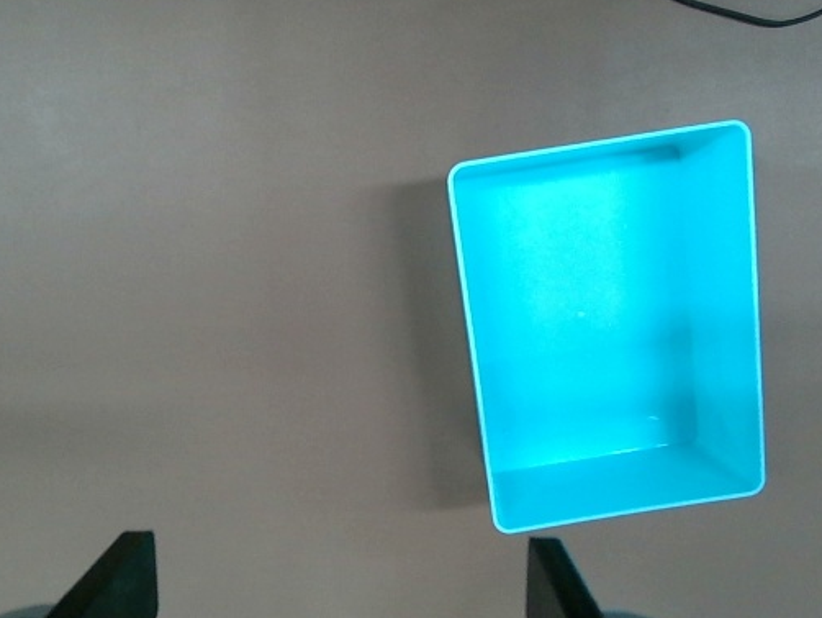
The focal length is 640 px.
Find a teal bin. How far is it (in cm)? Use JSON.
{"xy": [608, 251], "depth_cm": 60.9}
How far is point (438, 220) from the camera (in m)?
0.606
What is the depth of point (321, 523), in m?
0.659
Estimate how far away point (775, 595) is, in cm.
68.0
